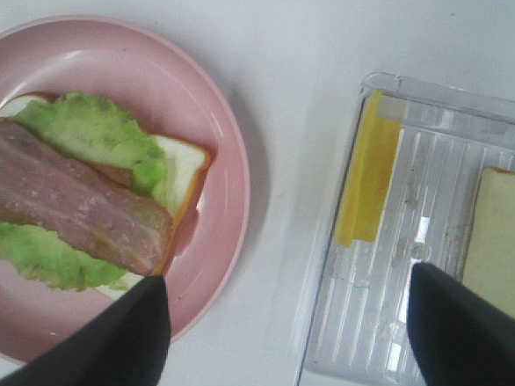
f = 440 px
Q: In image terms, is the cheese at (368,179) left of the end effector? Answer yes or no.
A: No.
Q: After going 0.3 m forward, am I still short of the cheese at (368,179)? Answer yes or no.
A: No.
